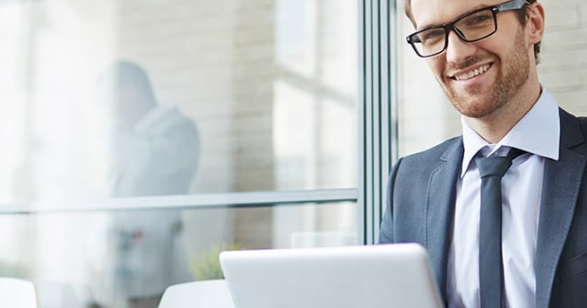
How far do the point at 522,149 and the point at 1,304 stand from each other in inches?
49.6

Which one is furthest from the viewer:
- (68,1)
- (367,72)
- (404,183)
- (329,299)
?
(68,1)

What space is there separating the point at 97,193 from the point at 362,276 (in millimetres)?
1545

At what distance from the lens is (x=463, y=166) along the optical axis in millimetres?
1536

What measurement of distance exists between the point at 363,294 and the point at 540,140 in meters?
0.62

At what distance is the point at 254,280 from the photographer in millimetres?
1066

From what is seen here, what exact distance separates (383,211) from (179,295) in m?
0.53

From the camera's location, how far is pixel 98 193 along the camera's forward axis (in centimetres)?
235

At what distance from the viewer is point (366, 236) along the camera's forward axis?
1994 mm

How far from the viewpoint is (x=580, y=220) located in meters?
1.33

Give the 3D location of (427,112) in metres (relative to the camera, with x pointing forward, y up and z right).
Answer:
(1.98, 0.10, 0.31)

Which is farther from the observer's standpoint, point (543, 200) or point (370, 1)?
point (370, 1)

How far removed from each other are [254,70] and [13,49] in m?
0.87

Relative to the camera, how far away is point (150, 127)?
2329 millimetres

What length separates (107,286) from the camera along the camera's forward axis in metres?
2.30

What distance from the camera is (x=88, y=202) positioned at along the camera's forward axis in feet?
7.73

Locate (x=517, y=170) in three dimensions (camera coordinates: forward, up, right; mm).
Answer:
(1450, -29, 384)

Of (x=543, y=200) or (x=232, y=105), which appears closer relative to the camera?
(x=543, y=200)

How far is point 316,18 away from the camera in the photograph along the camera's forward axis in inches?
84.8

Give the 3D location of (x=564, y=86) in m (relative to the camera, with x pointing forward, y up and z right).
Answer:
(1.83, 0.14, 0.58)

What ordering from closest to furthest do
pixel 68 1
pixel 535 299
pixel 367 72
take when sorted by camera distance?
pixel 535 299 < pixel 367 72 < pixel 68 1

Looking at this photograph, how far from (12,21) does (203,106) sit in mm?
790

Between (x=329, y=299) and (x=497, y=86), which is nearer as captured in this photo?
(x=329, y=299)
